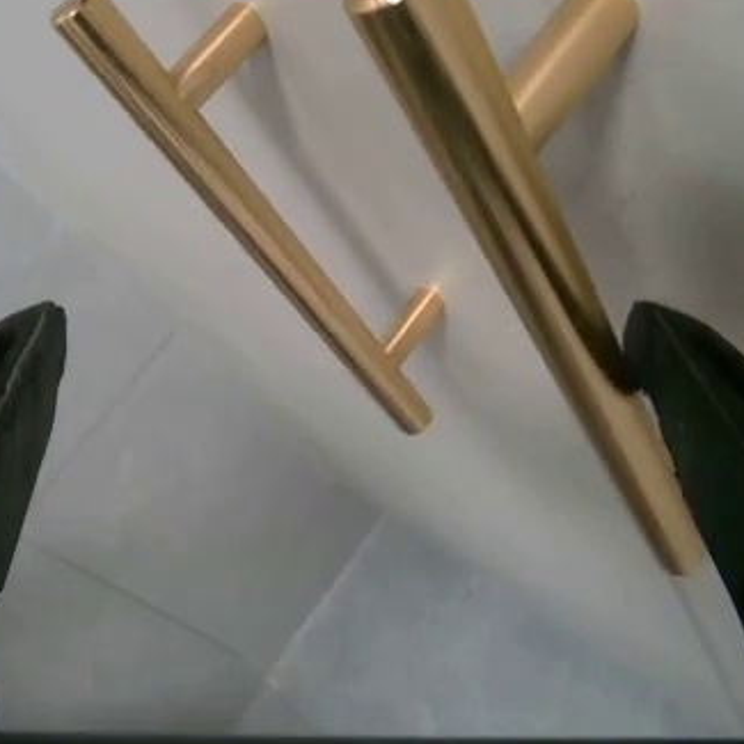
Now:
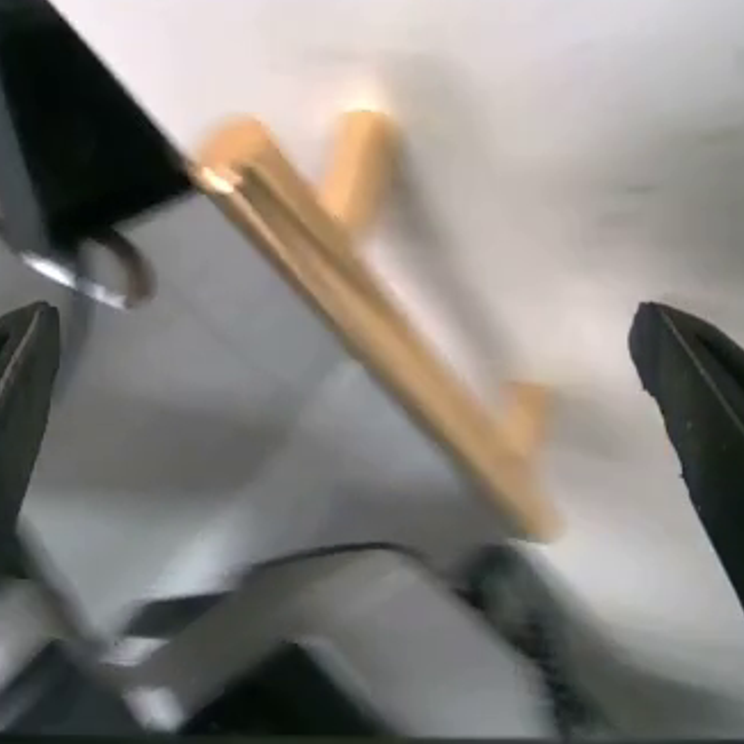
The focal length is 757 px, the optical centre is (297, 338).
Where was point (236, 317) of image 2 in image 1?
[150, 620]
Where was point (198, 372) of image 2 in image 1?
[107, 688]
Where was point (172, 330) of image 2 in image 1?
[72, 649]
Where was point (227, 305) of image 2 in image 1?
[138, 610]
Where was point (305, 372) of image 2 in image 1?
[239, 663]
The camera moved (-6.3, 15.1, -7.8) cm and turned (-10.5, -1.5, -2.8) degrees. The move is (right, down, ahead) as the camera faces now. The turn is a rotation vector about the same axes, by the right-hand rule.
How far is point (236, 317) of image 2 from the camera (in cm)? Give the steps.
Match in image 1: (150, 620)
Lens distortion: small
With the camera's turn undone = (150, 620) rotated by (10.5, 1.5, 2.8) degrees = (167, 463)
Shift in y = 463 - 317 = 146 px
Pixels from centre = 463 - 338 = 125 px
Depth = (focal length · move down - pixels from centre · move ahead) / shift = (757 · 15.1 - 125 · (-7.8)) / 146 = (11430.7 - (-975)) / 146 = 12405.7 / 146 = 85.0 cm
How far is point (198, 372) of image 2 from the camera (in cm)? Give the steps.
Match in image 1: (107, 688)
Lens distortion: small
With the camera's turn undone = (107, 688) rotated by (10.5, 1.5, 2.8) degrees = (127, 521)
Shift in y = 521 - 372 = 149 px
Pixels from centre = 521 - 338 = 183 px
Depth = (focal length · move down - pixels from centre · move ahead) / shift = (757 · 15.1 - 183 · (-7.8)) / 149 = (11430.7 - (-1427.4)) / 149 = 12858.1 / 149 = 86.3 cm
